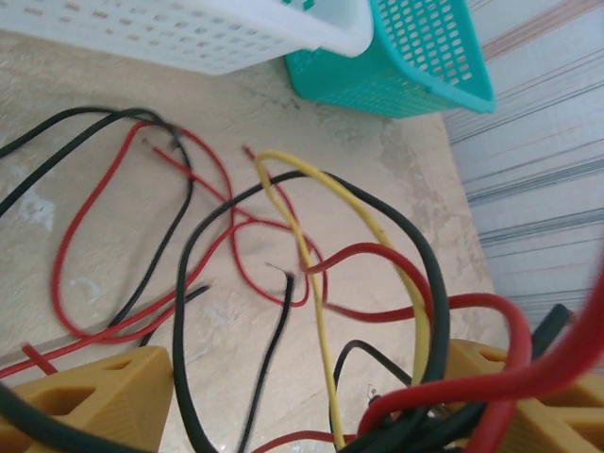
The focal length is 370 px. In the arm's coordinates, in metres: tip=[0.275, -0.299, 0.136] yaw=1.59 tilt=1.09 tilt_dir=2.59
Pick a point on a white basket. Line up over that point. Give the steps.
White basket: at (210, 37)
Where the gripper would land: (116, 363)
Gap right in the image ≈ -0.006 m (measured parallel to the ground, though from here the point appears right of the landing spot)
Gap up in the image ≈ 0.154 m
Image right, in the arm's axes = (cos(yaw), sin(yaw)) = (cos(1.59), sin(1.59)) = (-0.019, 1.000)
Image up, in the arm's axes = (-sin(yaw), cos(yaw)) = (-1.000, -0.019)
Move = gap right * image right + gap up * image up = -0.006 * (-0.019, 1.000) + 0.154 * (-1.000, -0.019) = (-0.154, -0.009) m
New position = tip + move = (0.275, -0.299) + (-0.154, -0.009) = (0.121, -0.308) m
Distance to move = sqrt((-0.154)^2 + (-0.009)^2) = 0.154 m
Lined up to begin with (within 0.02 m)? 0.154 >= 0.02, so no
